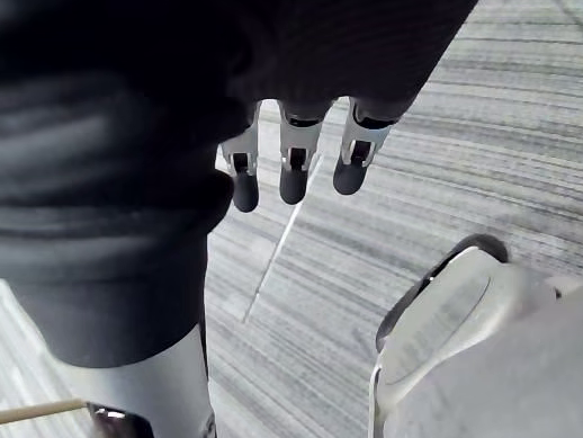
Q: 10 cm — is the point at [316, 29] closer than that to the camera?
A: yes
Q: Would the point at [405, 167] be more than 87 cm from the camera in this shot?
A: no
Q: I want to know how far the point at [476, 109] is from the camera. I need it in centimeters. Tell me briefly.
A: It's about 47.7 cm away.
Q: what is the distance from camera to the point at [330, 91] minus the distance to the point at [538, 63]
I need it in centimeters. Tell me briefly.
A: Approximately -36.1 cm.
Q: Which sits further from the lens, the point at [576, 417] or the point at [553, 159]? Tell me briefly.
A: The point at [553, 159] is farther.
